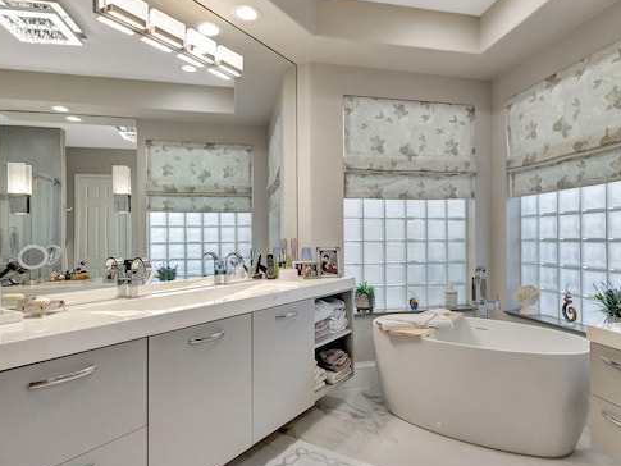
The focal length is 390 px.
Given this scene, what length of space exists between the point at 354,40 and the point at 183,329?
6.83 feet

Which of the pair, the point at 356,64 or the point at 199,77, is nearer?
the point at 199,77

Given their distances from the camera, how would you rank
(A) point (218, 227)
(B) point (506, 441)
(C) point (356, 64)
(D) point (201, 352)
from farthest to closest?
(C) point (356, 64), (A) point (218, 227), (B) point (506, 441), (D) point (201, 352)

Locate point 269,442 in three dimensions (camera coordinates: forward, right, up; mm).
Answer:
(2250, -223, -1171)

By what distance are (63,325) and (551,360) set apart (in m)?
2.10

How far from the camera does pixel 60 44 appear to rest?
179cm

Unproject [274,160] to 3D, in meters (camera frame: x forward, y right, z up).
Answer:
(2.74, -0.24, 0.50)

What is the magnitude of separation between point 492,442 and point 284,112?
8.12 ft

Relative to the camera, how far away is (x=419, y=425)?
2.32m

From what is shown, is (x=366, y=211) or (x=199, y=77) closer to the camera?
(x=199, y=77)

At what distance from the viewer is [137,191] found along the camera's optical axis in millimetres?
2079

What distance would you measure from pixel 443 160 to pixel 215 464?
8.58 ft

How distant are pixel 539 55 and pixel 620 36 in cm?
63

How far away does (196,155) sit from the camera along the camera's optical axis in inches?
92.7

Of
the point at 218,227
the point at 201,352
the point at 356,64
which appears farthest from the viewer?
the point at 356,64

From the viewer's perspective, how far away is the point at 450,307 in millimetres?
3184

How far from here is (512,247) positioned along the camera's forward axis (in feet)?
10.3

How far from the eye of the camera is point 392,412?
2511 millimetres

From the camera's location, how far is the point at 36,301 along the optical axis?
1560 mm

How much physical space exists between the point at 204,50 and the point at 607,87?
93.5 inches

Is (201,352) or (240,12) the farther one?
(240,12)

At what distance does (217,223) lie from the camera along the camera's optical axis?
2444 millimetres

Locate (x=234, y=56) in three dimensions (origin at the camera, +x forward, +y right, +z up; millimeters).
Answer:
(2501, -472, 1115)
